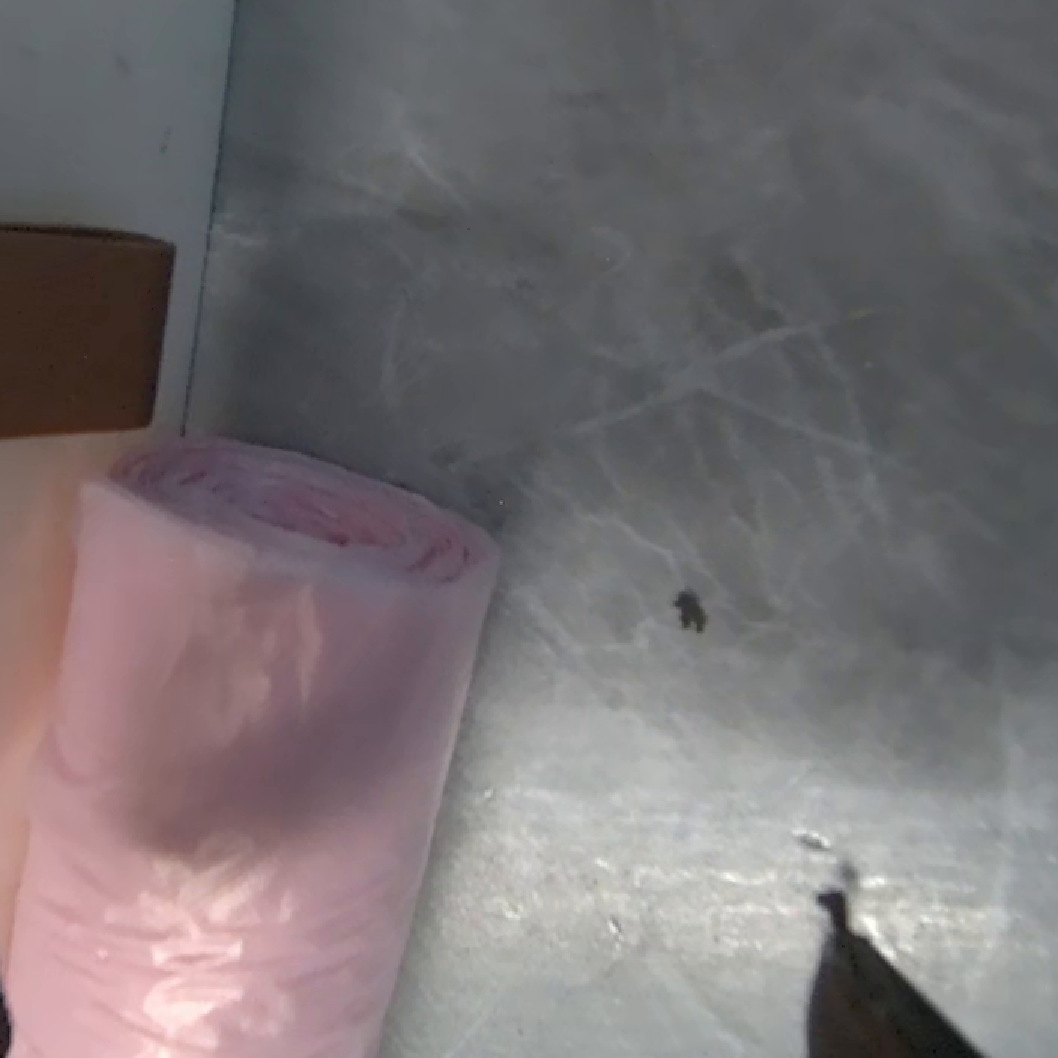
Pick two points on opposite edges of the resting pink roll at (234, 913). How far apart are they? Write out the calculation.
True span ~ 4.6 cm
Edge pixels: (23, 878), (404, 942)
Apparent span = sqrt((404 - 23)**2 + (942 - 878)**2) = 386 px
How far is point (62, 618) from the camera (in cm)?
12.9
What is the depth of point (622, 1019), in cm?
14.3
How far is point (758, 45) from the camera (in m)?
0.122
